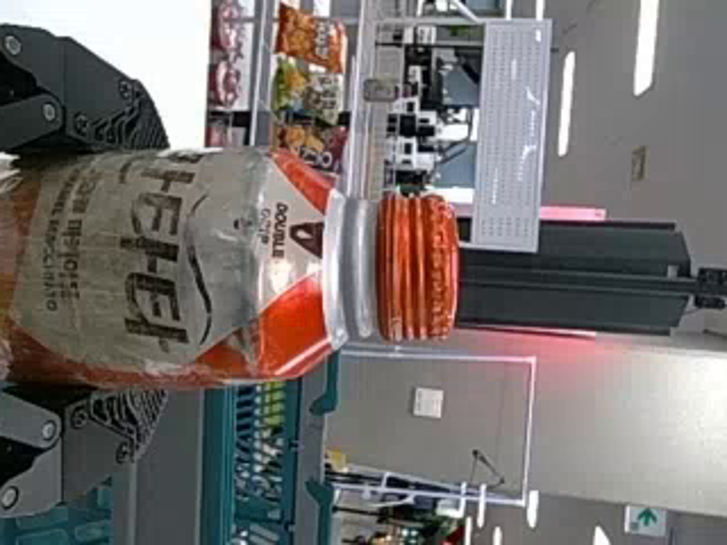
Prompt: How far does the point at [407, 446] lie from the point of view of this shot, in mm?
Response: 2274 millimeters

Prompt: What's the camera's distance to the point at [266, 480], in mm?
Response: 549 millimeters

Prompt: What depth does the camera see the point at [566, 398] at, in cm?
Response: 217 centimeters

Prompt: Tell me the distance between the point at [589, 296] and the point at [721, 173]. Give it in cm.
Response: 208 centimeters

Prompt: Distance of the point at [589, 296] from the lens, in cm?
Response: 147 centimeters

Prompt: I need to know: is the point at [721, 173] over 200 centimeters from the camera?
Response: Yes

